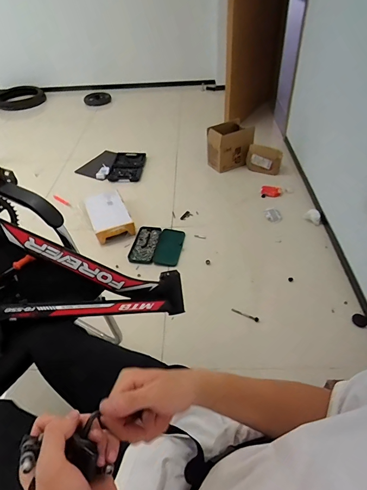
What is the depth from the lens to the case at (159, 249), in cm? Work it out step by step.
Opposite edges: (131, 247), (182, 247)
Actual span across the view ≈ 25.7 cm
Span in the image = 182 − 131 = 51 px
Focal length ≈ 330 px
Distance from the camera = focal length × actual span / span in the image = 330 × 25.7 / 51 = 166.3 cm
